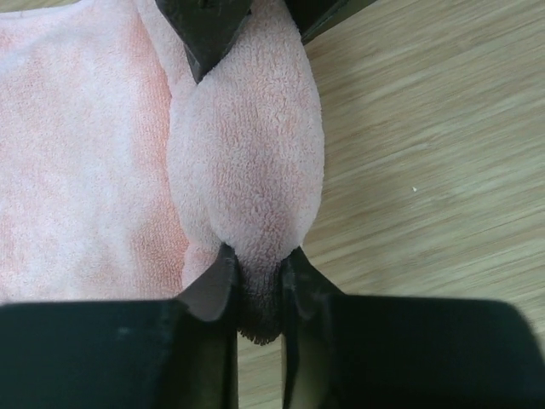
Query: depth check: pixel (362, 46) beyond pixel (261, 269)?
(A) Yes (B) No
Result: (A) Yes
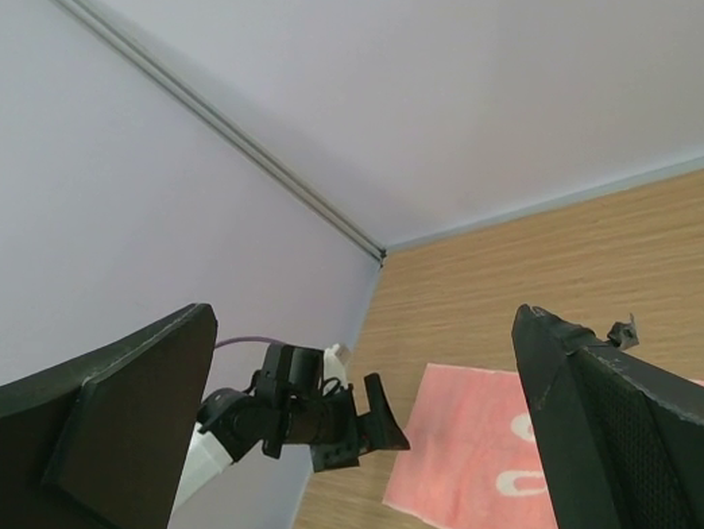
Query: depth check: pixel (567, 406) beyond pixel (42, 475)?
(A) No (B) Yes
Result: (B) Yes
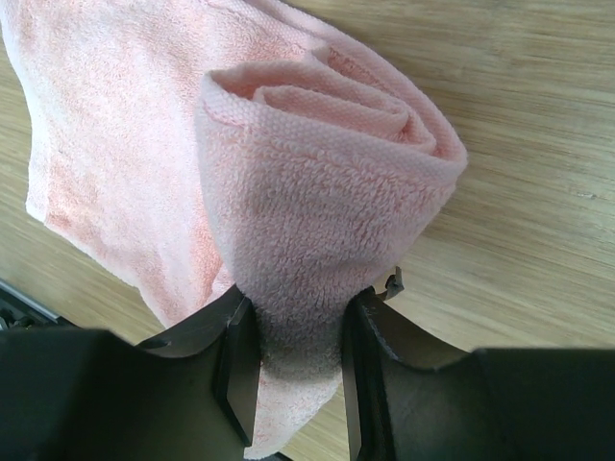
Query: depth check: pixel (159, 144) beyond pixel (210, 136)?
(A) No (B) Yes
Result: (B) Yes
